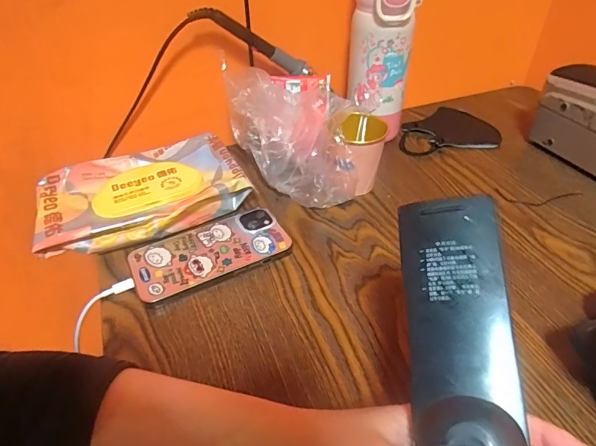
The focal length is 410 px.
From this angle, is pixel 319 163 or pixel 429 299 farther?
pixel 319 163

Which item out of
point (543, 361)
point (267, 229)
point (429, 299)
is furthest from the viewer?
point (267, 229)

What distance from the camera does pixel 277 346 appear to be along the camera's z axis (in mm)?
327

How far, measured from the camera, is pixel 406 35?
0.466 metres

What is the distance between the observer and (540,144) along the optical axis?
0.529 m

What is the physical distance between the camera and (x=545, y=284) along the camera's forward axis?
0.370m

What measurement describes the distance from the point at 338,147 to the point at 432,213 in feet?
0.713

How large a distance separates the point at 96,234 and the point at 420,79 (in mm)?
622

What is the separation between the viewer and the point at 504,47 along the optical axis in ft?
2.279

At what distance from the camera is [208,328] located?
341mm

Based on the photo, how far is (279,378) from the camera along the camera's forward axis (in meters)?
0.305

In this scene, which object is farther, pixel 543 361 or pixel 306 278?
pixel 306 278

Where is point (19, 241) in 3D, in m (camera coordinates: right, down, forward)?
(-0.369, 0.024, 0.545)

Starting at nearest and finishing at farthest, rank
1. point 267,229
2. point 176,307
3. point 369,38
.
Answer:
point 176,307
point 267,229
point 369,38

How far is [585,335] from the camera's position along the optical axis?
28.3 cm

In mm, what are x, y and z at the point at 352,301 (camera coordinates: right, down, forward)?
(47, 69, 360)

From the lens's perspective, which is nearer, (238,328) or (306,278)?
(238,328)

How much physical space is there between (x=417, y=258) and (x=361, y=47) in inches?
13.47

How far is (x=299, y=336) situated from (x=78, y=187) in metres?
0.290

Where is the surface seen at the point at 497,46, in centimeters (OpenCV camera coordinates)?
(33.8, -29.9, 69.6)

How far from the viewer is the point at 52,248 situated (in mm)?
389

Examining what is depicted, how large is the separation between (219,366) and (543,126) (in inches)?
18.89

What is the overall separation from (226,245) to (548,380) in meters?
0.289
